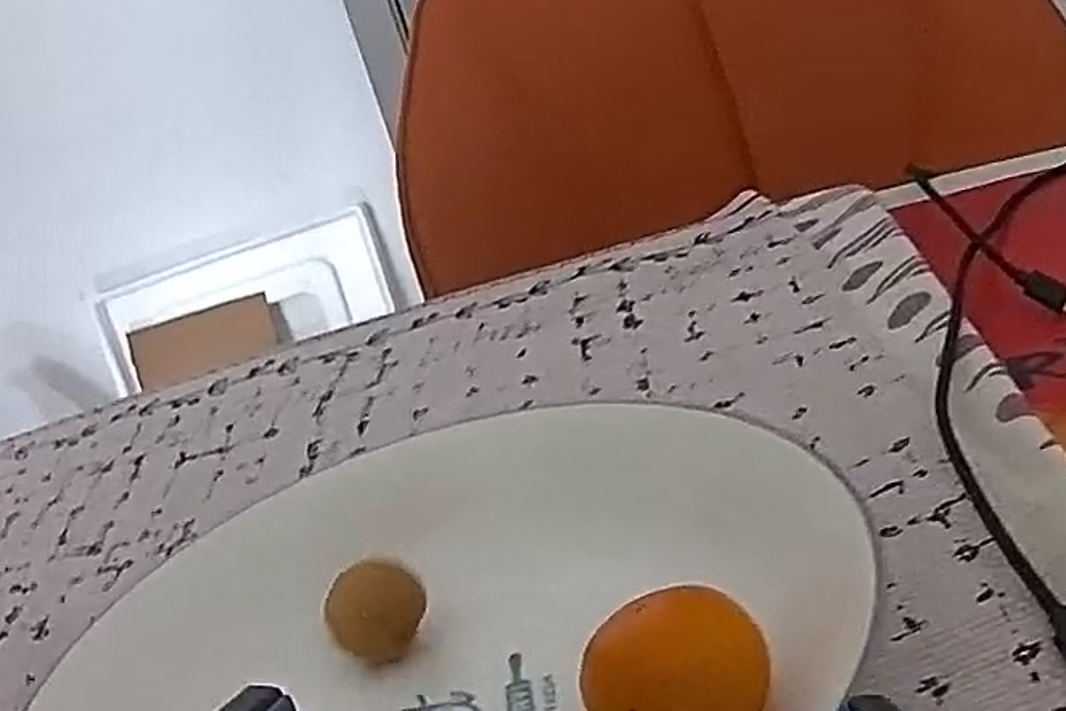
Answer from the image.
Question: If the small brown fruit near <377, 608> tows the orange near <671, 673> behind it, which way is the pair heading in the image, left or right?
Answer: Left

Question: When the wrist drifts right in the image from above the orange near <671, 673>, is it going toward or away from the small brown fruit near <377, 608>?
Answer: Away from

